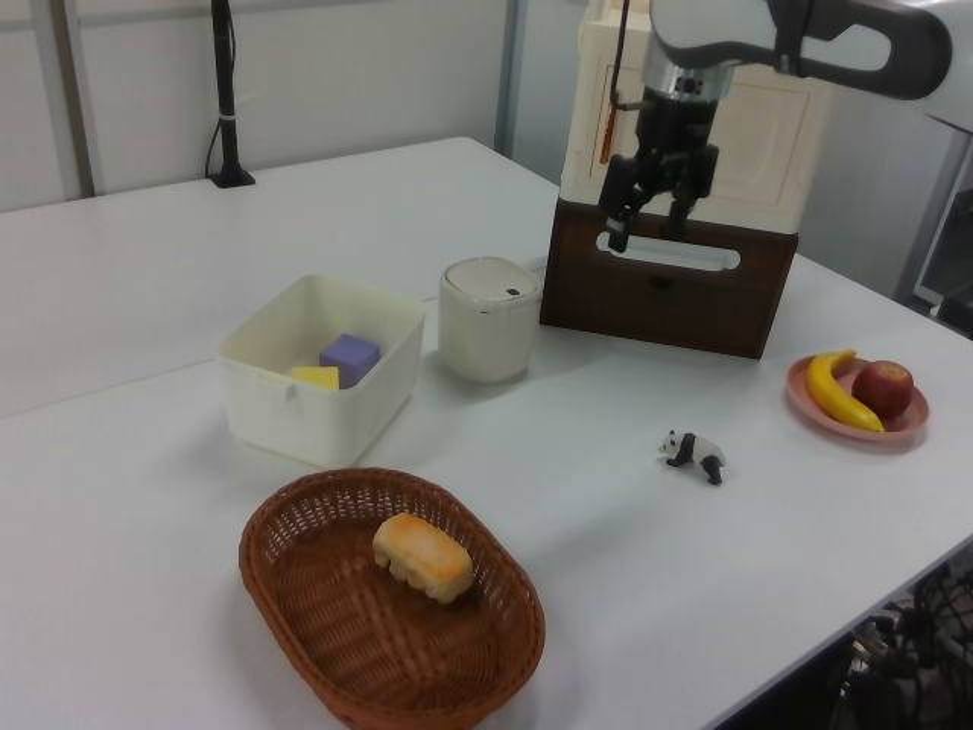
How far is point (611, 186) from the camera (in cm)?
93.6
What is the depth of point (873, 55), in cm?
64.3
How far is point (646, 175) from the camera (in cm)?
94.2
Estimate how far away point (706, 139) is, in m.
0.927
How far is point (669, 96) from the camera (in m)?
0.901
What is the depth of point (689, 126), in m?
0.906
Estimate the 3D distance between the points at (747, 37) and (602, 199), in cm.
26.7
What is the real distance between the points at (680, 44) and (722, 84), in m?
0.152
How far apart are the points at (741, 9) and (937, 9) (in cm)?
14.1
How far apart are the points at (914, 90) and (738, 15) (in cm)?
14.6
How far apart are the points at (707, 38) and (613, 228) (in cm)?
26.9
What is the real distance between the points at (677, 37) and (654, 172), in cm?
20.8
